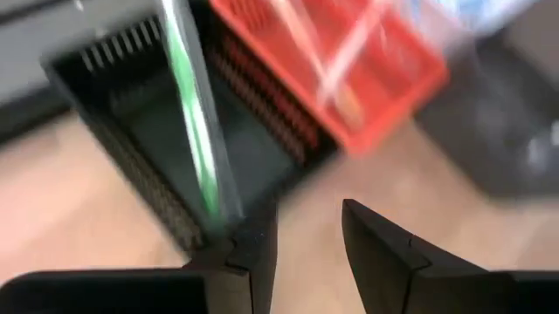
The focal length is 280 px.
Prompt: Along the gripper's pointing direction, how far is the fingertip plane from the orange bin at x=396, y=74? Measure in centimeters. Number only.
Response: 15.3

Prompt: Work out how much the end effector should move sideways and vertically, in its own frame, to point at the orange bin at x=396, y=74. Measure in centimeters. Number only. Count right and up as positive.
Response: [8.7, 4.2]

